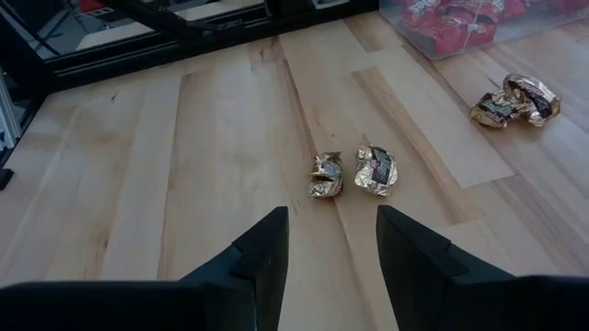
Could you tell me whether the gold-wrapped candy near (326, 185) would fit into a gap 1.4in wide? (yes/no)
yes
Estimate the physical length of the gold foil candy near (538, 108) from the picture.
1.9in
From the image, estimate how long the gold-wrapped candy near (326, 185) really is.
1.4in
